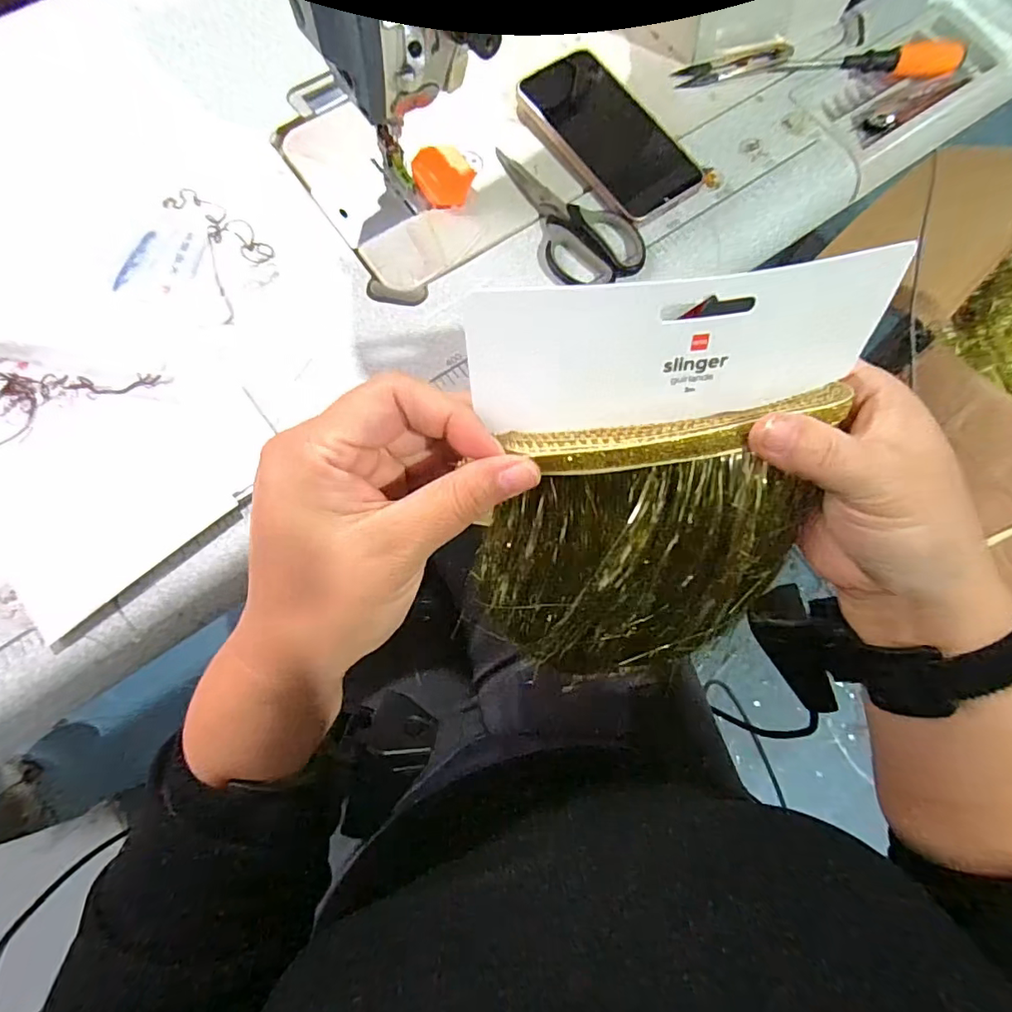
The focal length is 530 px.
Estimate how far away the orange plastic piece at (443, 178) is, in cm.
39.8
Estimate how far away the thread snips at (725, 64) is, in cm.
44.0
